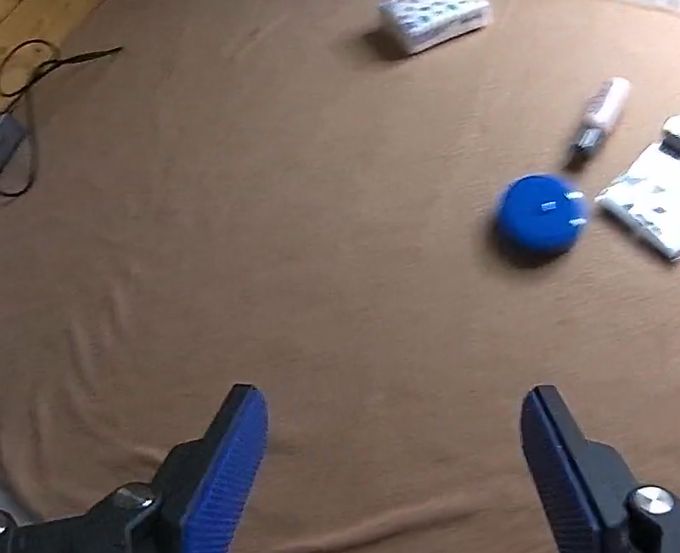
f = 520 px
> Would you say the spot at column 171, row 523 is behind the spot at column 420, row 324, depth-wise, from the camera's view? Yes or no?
no
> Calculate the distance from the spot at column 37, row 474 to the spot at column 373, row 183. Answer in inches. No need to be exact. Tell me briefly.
The distance is about 12 inches.
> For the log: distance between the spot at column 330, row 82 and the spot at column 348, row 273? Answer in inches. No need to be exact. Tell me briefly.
My estimate is 7 inches.
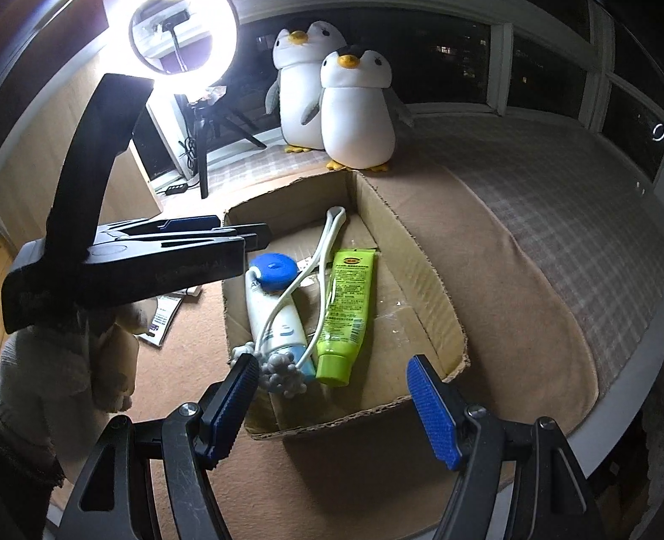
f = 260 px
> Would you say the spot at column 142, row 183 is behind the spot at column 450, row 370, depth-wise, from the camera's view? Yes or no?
yes
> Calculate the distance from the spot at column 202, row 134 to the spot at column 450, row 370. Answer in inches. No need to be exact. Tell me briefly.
The distance is about 21 inches.
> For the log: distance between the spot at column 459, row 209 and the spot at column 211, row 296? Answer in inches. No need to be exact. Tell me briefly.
My estimate is 14 inches.
